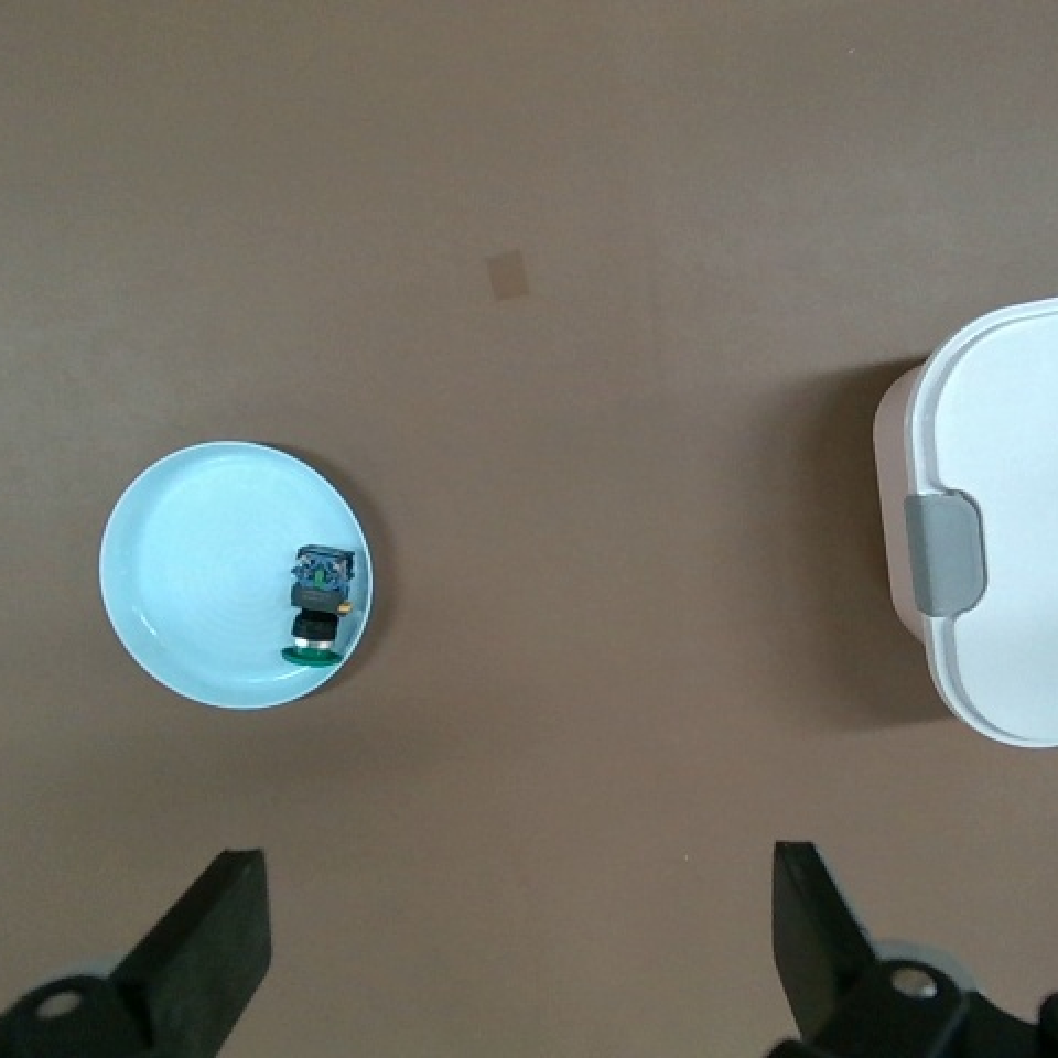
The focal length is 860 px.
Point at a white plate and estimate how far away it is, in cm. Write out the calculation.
Pixel: (203, 534)
Edges: (143, 668), (329, 482)
Size in pixels = √((329 − 143)² + (668 − 482)²) = 263 px
Real size ≈ 18.3 cm
Distance = focal length × real size / size in pixels = 860 × 18.3 / 263 = 59.8 cm
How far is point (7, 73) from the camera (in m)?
0.55
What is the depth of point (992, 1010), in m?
0.11
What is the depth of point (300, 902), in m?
0.63
